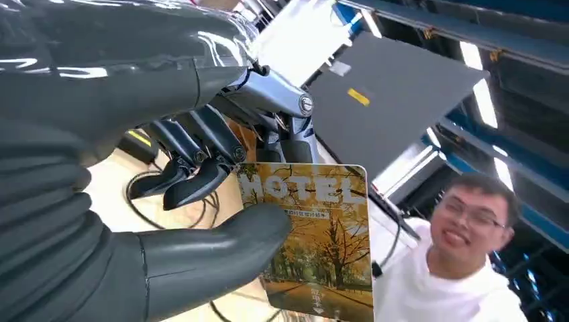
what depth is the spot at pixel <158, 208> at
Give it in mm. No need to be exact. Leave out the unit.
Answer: 426
